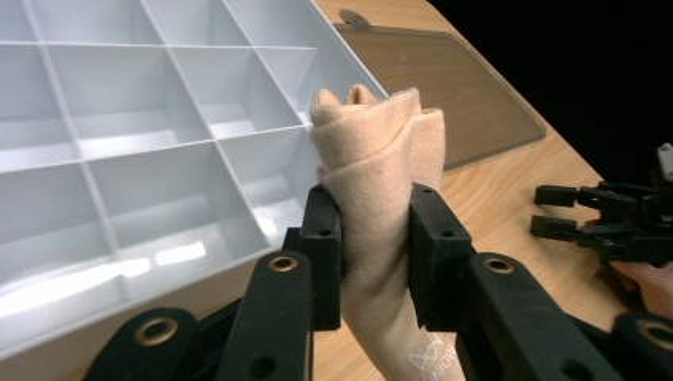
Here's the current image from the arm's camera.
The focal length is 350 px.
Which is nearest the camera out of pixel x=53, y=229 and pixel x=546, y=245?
pixel x=53, y=229
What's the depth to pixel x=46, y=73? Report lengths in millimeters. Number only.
190
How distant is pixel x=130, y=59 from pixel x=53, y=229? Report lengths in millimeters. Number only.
107
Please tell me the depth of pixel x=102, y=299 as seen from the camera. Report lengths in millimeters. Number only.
174
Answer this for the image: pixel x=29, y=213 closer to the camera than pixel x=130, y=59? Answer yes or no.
yes
